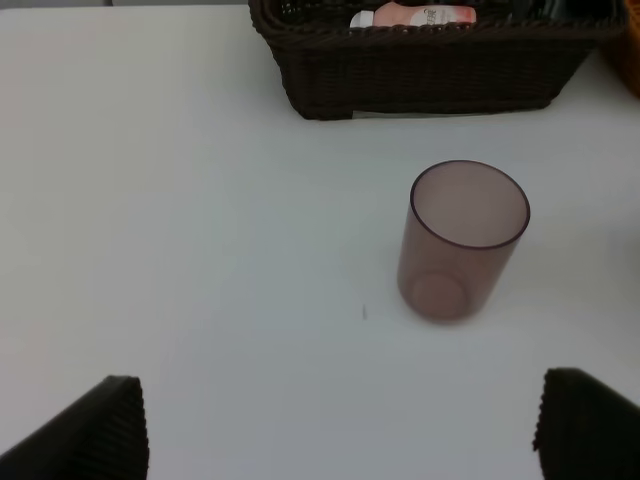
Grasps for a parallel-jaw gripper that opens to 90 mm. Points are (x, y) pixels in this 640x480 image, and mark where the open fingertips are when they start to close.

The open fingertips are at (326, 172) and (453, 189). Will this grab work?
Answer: No

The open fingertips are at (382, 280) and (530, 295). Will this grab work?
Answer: No

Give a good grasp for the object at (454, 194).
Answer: [[388, 209], [533, 256]]

